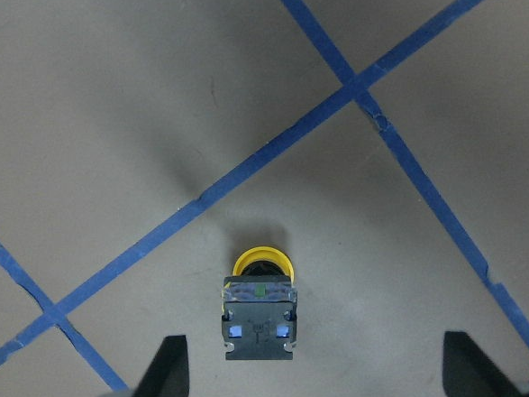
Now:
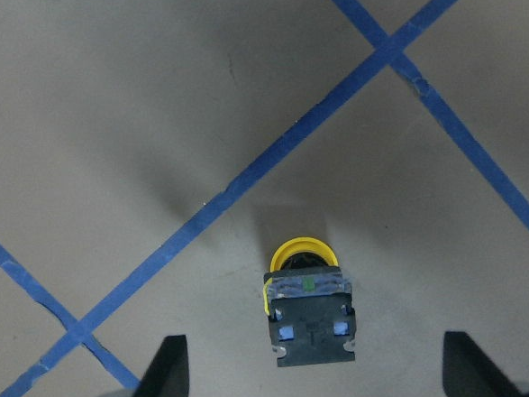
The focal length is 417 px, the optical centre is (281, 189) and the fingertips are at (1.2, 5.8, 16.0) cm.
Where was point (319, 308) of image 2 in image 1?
[265, 312]
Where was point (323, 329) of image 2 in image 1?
[267, 331]
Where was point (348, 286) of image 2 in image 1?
[293, 295]
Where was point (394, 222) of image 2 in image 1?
[347, 239]
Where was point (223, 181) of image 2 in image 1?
[197, 190]
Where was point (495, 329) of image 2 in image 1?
[428, 342]
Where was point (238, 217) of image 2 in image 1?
[208, 224]
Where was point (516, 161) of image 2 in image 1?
[459, 195]
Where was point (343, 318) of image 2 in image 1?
[286, 322]
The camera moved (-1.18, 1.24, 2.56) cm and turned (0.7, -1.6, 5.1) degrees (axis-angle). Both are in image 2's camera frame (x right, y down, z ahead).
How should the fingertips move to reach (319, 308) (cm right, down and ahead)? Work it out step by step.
Match in image 1: (265, 312)
Lens distortion: small
With the camera's turn undone = (265, 312) rotated by (-0.7, 1.6, -5.1) degrees = (288, 318)
Disparity in x = 288 - 319 = -31 px
Pixels from centre = 288 - 281 = 7 px
Depth = (focal length · move right - pixels from centre · move ahead) / disparity = (417 · (-1.18) - 7 · 2.56) / (-31) = (-492.06 - 17.92) / (-31) = -509.98 / (-31) = 16.5 cm
Right of the camera = (x - centre x) · depth / focal length = (319 - 281) · 16.5 / 417 = 1.5 cm
Down from the camera = (y - centre y) · depth / focal length = (308 - 189) · 16.5 / 417 = 4.7 cm
Offset = (right, down, depth) - fingertips = (1.5, 4.7, 16.5) - (1.2, 5.8, 16.0) = (0.3, -1.1, 0.5) cm
Between the fingers? maybe
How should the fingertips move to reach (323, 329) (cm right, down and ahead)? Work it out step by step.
Match in image 1: (267, 331)
Lens distortion: small
With the camera's turn undone = (267, 331) rotated by (-0.7, 1.6, -5.1) degrees = (292, 337)
Disparity in x = 292 - 323 = -31 px
Pixels from centre = 292 - 281 = 11 px
Depth = (focal length · move right - pixels from centre · move ahead) / disparity = (417 · (-1.18) - 11 · 2.56) / (-31) = (-492.06 - 28.16) / (-31) = -520.22 / (-31) = 16.8 cm
Right of the camera = (x - centre x) · depth / focal length = (323 - 281) · 16.8 / 417 = 1.7 cm
Down from the camera = (y - centre y) · depth / focal length = (329 - 189) · 16.8 / 417 = 5.6 cm
Offset = (right, down, depth) - fingertips = (1.7, 5.6, 16.8) - (1.2, 5.8, 16.0) = (0.5, -0.2, 0.8) cm
Between the fingers? maybe
